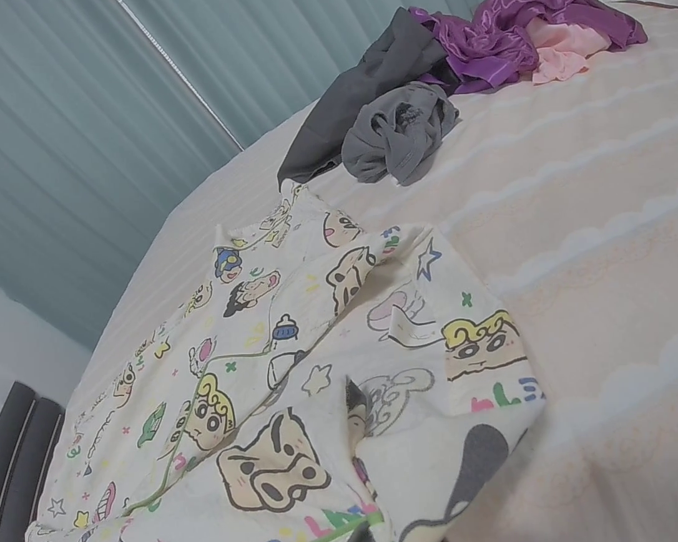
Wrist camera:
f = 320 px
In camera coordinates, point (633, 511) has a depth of 5.6 centimetres.
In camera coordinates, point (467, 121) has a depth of 33.1 centimetres.
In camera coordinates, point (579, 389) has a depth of 9.4 centimetres.
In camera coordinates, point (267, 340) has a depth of 20.6 centimetres.
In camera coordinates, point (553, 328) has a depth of 11.9 centimetres.
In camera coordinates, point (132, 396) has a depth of 28.4 centimetres.
